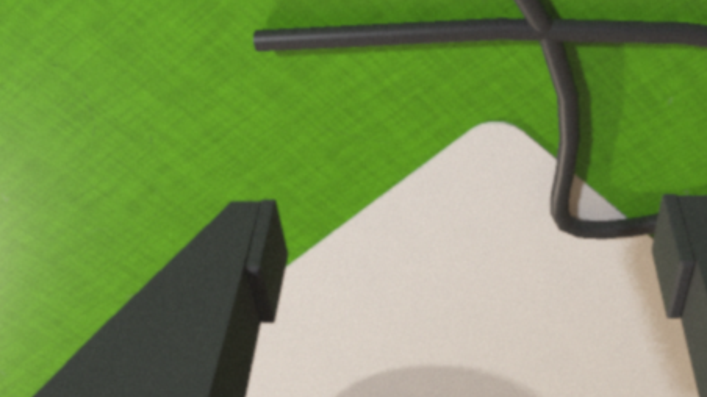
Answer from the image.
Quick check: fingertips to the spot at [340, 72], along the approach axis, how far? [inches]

3.8 in.

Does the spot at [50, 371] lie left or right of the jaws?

Left.

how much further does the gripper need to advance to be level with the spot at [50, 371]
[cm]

9.2 cm.

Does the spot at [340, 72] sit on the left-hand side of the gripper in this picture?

Yes.

